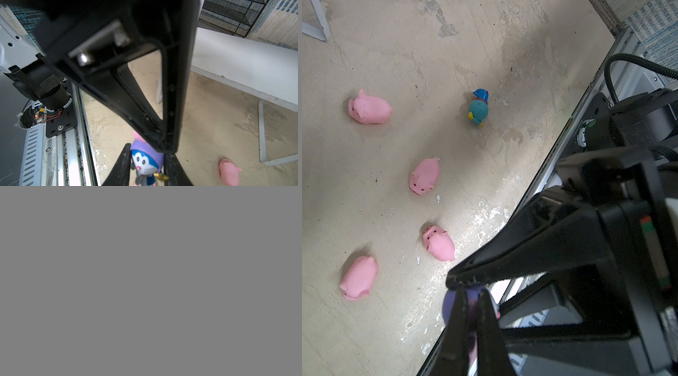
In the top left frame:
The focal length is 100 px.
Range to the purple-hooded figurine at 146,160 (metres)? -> 0.074 metres
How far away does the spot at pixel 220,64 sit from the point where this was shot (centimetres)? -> 20.4 centimetres
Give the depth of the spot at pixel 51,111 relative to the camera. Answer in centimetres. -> 30.4 centimetres
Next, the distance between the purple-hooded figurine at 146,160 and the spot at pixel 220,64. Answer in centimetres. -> 21.6 centimetres
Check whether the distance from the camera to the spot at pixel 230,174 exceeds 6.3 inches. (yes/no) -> yes
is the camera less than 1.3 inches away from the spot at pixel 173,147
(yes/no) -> no
